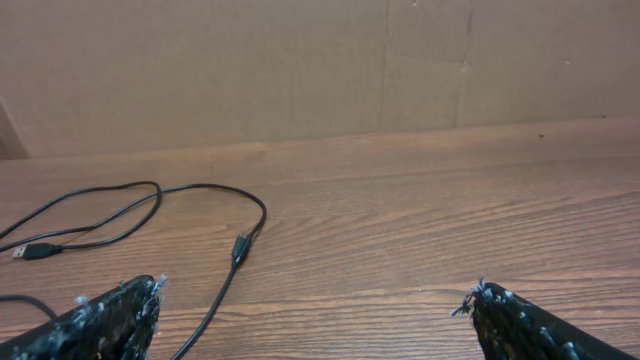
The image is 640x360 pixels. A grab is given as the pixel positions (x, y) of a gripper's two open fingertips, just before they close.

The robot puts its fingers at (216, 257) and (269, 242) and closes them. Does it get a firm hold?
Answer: Yes

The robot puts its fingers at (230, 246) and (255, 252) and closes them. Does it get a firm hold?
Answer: Yes

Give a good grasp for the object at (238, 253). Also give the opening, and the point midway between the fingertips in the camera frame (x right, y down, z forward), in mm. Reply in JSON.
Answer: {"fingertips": [[230, 242], [261, 245]], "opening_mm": 37, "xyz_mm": [-84, 70, 363]}

